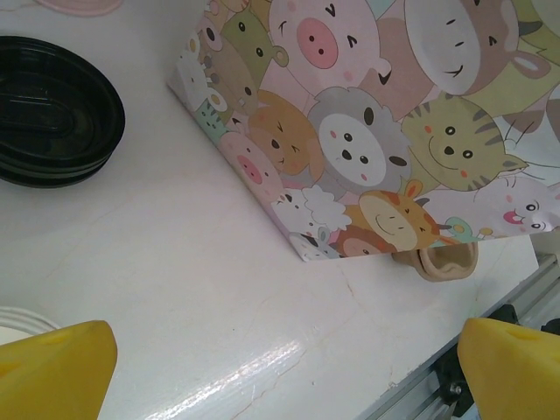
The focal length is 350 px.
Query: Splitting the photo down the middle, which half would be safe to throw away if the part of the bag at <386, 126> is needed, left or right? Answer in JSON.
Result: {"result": "left"}
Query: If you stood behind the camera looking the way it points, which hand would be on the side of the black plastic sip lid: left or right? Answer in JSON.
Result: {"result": "left"}
